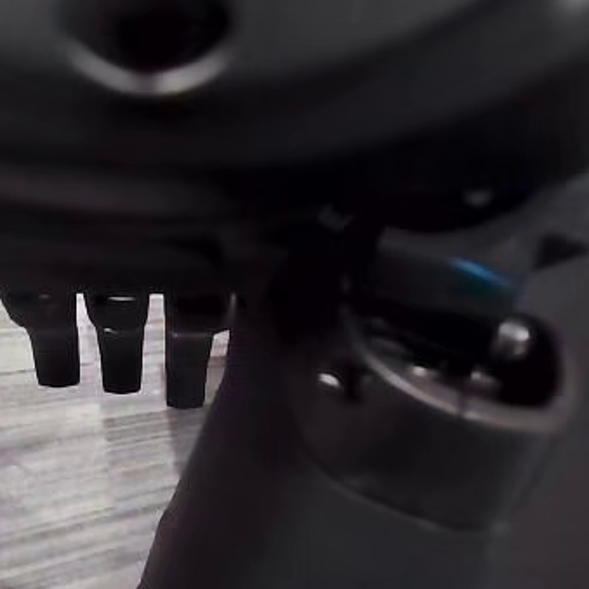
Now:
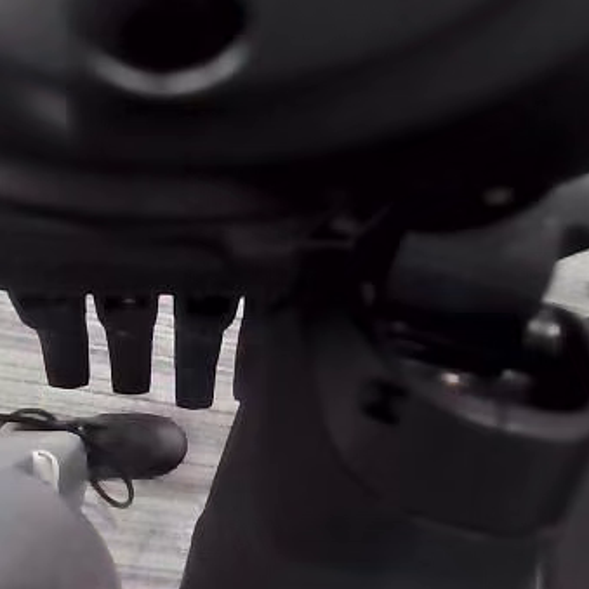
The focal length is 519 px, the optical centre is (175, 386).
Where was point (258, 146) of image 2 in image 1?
on the gripper
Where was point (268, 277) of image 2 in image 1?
on the gripper
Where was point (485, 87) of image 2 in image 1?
on the gripper
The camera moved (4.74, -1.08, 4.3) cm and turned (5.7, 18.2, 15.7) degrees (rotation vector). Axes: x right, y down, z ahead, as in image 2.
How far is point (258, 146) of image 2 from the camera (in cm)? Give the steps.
In image 1: it moves with the camera, so can't triangulate
Depth by eye ≈ 4.7 cm
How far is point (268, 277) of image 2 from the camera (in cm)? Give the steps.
In image 1: it moves with the camera, so can't triangulate
Depth by eye ≈ 6.5 cm
